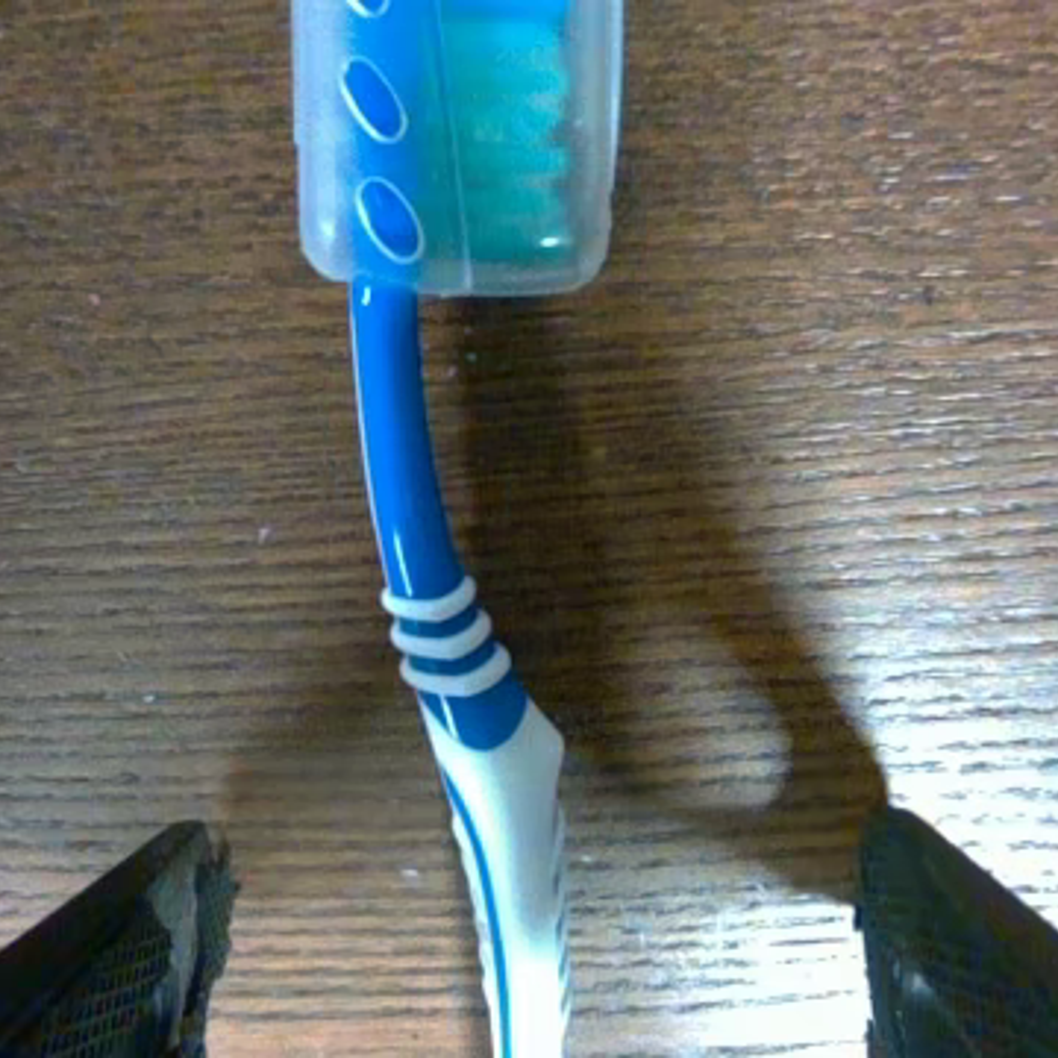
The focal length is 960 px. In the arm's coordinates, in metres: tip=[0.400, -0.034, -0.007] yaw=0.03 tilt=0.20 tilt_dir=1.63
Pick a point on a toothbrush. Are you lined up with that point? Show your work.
Toothbrush: pixel (439, 630)
Going straight down, the gripper lands at: (500, 875)
Gap right in the picture: about -0.005 m
Gap up in the picture: about 0.028 m
Picture right, in the arm's axes = (cos(yaw), sin(yaw)) = (cos(0.03), sin(0.03)) = (1.000, 0.030)
Picture up, in the arm's axes = (-sin(yaw), cos(yaw)) = (-0.030, 1.000)
Move = gap right * picture right + gap up * picture up = -0.005 * (1.000, 0.030) + 0.028 * (-0.030, 1.000) = (-0.006, 0.028) m
Goal = tip + move = (0.400, -0.034) + (-0.006, 0.028) = (0.394, -0.006) m
Length of the move = sqrt((-0.006)^2 + 0.028^2) = 0.029 m
Lined up (within 0.02 m)? 0.029 >= 0.02, so no
